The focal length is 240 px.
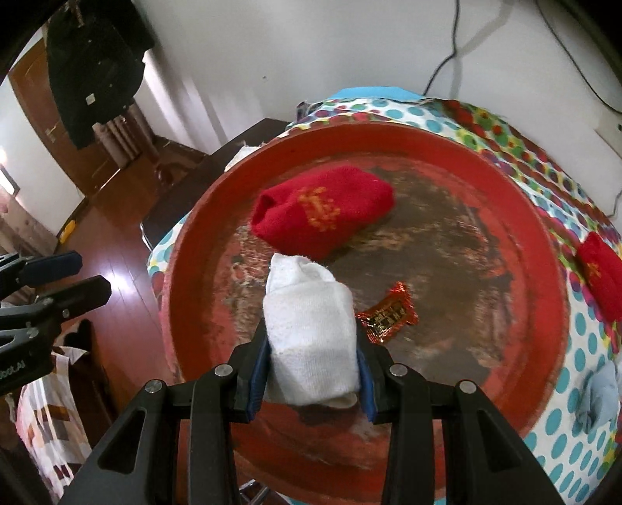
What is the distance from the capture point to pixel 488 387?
0.388 feet

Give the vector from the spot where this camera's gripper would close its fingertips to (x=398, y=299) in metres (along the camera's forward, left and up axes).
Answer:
(0.028, -0.060, 0.012)

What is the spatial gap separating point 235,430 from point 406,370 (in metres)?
0.109

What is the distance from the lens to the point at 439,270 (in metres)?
0.170

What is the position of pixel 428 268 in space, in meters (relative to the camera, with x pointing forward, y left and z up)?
(0.173, -0.093, -0.004)

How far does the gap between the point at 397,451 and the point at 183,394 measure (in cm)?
7.1

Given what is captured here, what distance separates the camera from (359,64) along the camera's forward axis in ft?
1.093

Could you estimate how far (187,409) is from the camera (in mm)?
62

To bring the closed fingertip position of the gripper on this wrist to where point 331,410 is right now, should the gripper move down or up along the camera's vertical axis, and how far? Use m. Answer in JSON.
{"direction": "down", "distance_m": 0.059}

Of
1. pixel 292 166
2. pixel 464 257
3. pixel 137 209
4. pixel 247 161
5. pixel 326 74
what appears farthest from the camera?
pixel 137 209

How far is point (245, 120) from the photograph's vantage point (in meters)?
0.736

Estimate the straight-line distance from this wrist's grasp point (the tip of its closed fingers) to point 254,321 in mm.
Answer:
61

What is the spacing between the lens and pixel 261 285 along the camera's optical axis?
18.7cm

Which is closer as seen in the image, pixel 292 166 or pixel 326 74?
pixel 292 166

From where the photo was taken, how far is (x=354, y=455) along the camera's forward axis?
116mm

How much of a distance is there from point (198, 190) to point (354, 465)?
57.1cm

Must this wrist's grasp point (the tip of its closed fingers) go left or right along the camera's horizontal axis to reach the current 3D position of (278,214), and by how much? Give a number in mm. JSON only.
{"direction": "left", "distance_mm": 22}

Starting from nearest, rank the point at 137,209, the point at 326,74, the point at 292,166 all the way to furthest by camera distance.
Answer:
the point at 292,166 < the point at 326,74 < the point at 137,209

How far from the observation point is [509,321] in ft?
0.451

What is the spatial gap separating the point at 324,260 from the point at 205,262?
0.103 m

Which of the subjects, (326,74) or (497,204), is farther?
(326,74)

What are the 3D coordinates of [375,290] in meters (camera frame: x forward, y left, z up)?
(0.171, -0.048, -0.020)

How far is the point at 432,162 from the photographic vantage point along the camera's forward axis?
0.224 metres

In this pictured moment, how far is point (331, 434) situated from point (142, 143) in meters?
1.383

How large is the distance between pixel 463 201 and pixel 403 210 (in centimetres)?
6.9

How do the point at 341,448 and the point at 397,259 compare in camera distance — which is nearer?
the point at 341,448

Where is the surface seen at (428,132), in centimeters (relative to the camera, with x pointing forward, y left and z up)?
(20.7, -12.7, 14.2)
